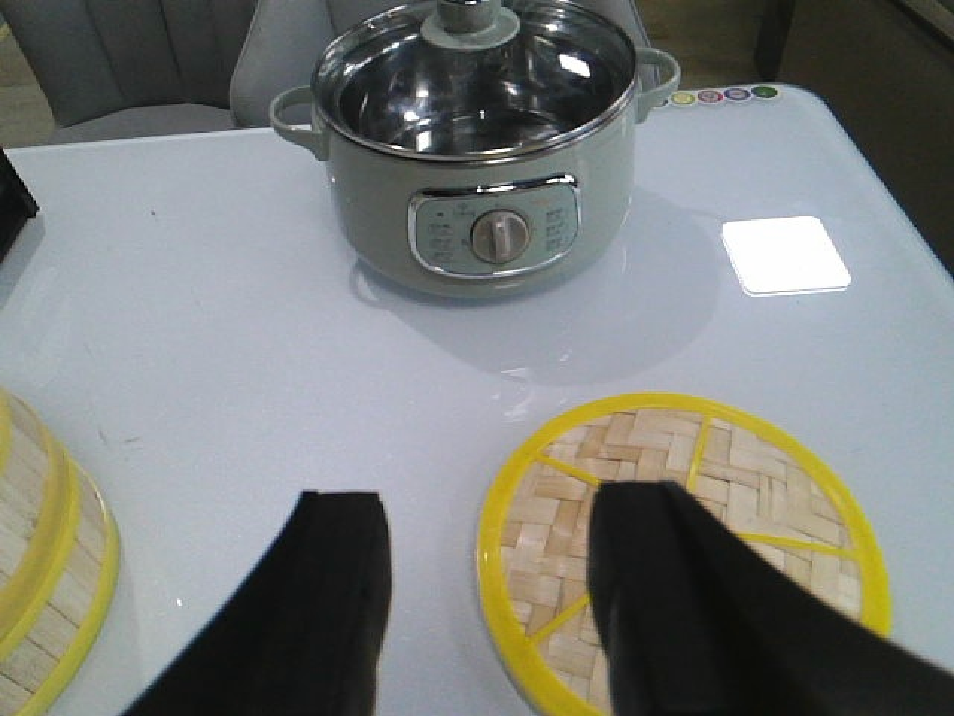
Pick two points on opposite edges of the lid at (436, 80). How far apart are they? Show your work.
Real size ≈ 23.1 cm
Opposite edges: (313, 80), (634, 80)
Size in pixels = 634 - 313 = 321 px
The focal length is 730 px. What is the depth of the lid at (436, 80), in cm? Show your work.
Distance = focal length * real size / size in pixels = 730 * 23.1 / 321 = 52.5 cm
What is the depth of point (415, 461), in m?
0.483
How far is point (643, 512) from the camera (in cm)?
9.7
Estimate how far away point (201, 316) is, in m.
0.587
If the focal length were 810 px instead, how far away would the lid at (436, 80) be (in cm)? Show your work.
Distance = focal length * real size / size in pixels = 810 * 23.1 / 321 = 58.3 cm
